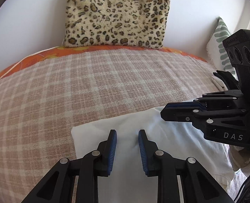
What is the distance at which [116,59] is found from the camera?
25.1 cm

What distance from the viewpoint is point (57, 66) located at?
8.08 inches

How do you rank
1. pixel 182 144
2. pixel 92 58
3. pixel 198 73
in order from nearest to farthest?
pixel 182 144, pixel 92 58, pixel 198 73

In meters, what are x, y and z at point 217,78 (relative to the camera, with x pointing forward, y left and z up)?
(0.310, -0.378, 0.098)

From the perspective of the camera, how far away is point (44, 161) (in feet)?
0.301

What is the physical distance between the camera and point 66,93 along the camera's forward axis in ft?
0.532

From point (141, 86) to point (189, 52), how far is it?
63.7cm

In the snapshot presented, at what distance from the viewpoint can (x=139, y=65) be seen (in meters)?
0.254

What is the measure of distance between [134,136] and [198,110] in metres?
0.081

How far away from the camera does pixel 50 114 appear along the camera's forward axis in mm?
134

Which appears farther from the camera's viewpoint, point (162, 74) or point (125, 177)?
point (162, 74)

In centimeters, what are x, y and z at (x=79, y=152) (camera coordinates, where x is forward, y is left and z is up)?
(10.6, 5.3, -5.8)

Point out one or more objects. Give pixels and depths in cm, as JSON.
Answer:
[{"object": "white cloth", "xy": [129, 181], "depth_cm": 9.2}]

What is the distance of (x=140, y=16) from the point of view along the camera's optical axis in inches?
11.15

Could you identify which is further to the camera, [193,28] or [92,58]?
[193,28]

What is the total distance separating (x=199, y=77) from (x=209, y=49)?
0.524m

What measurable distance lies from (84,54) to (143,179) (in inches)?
11.50

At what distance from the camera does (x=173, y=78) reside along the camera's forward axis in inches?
9.72
